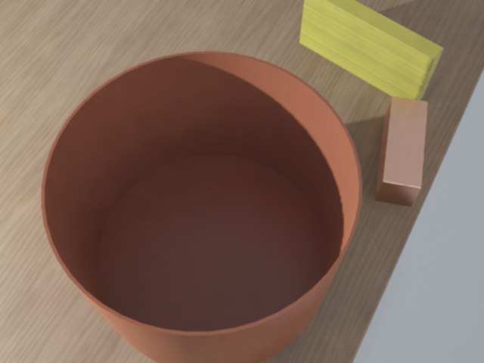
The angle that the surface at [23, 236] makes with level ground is 0 degrees.
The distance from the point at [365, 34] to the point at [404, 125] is 10 centimetres.
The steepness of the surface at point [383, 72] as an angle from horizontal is 90 degrees.
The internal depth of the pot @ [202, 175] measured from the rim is 15 centimetres.
